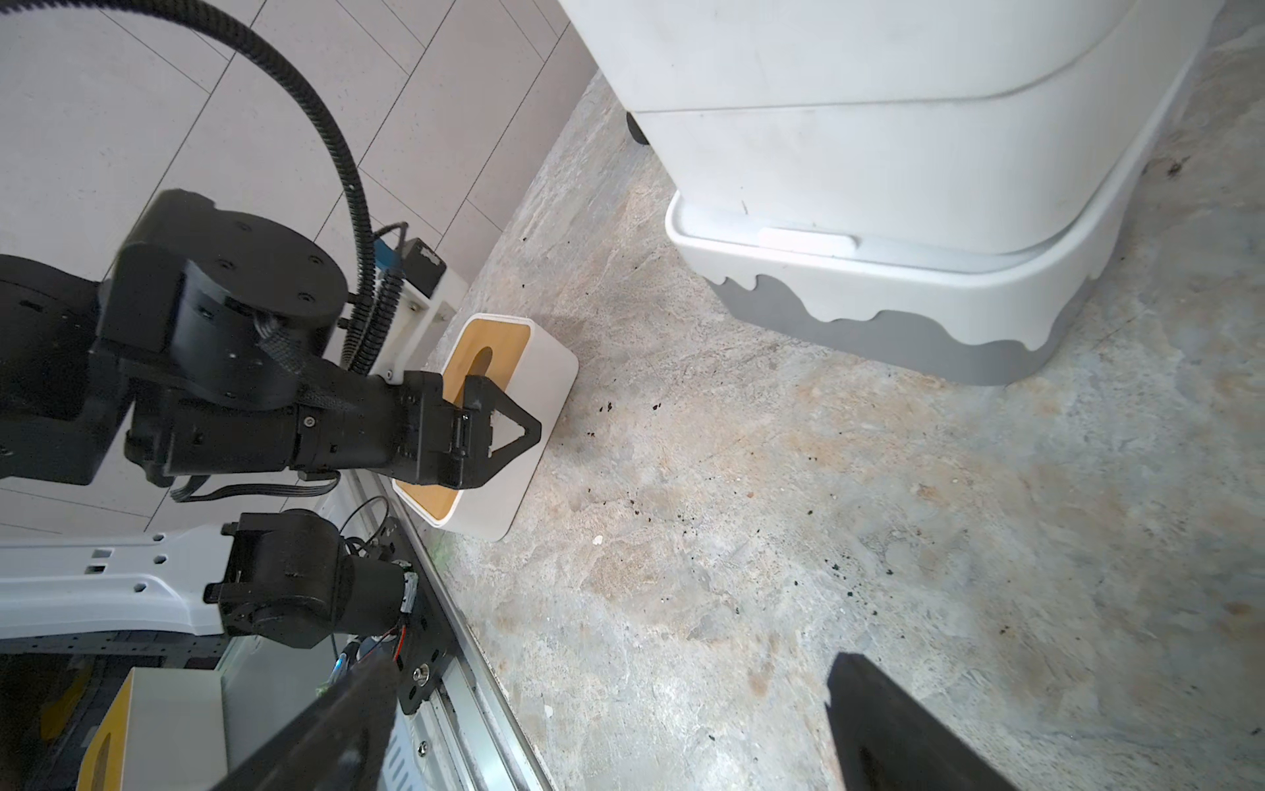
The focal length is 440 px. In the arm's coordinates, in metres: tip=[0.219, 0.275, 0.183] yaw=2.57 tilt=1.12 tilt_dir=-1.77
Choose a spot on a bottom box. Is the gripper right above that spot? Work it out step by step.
Bottom box: pixel (889, 321)
Going straight down, the gripper lands at: (828, 690)
Offset right in the picture ≈ 0.073 m
Offset up in the picture ≈ 0.135 m
Picture right, in the arm's axes = (cos(yaw), sin(yaw)) = (cos(2.57), sin(2.57)) = (-0.841, 0.541)
Picture up, in the arm's axes = (-sin(yaw), cos(yaw)) = (-0.541, -0.841)
Move = offset right · picture right + offset up · picture up = 0.073 · (-0.841, 0.541) + 0.135 · (-0.541, -0.841) = (-0.134, -0.074) m
Goal = tip + move = (0.219, 0.275) + (-0.134, -0.074) = (0.085, 0.201) m
Distance to move = √((-0.134)² + (-0.074)²) = 0.153 m
Lined up (within 0.02 m)? 0.153 ≥ 0.02, so no
